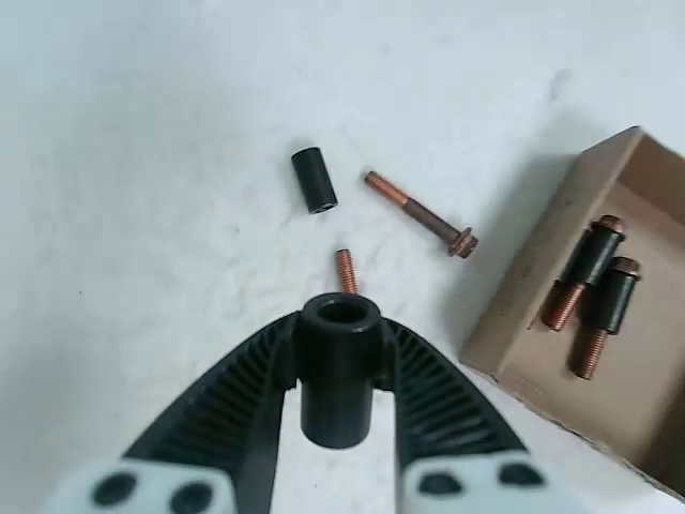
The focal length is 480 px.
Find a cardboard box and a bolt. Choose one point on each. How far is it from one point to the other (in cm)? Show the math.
Cardboard box: at (534, 278), depth ≈ 24.9 cm
Bolt: at (419, 214), depth ≈ 27.3 cm
Offset in the image plane ≈ 6.6 cm
Depth offset = 27.3 - 24.9 = 2.4 cm
Straight-line distance = √(offset in the image plane² + depth offset²) = √(6.6² + 2.4²) = 7.0 cm
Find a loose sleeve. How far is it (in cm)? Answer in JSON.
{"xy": [315, 181], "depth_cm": 26.2}
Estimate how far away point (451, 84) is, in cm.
29.1
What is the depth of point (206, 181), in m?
0.272
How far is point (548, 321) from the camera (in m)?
0.280
